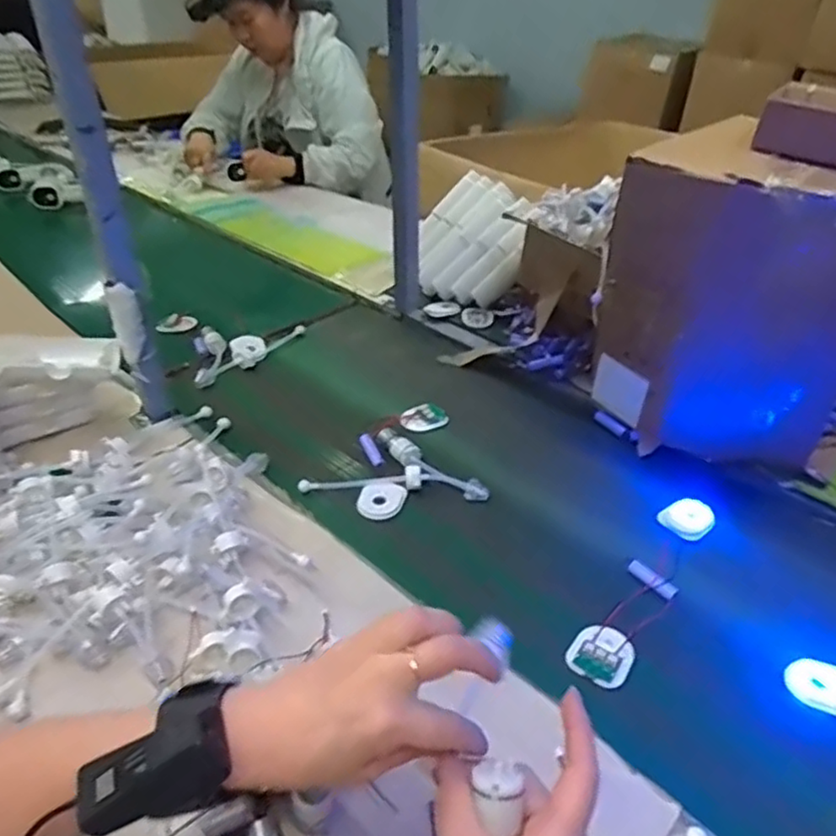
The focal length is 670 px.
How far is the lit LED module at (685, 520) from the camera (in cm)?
72.7
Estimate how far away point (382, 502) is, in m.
0.740
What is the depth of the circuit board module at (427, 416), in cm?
87.9
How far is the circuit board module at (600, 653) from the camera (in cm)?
58.1
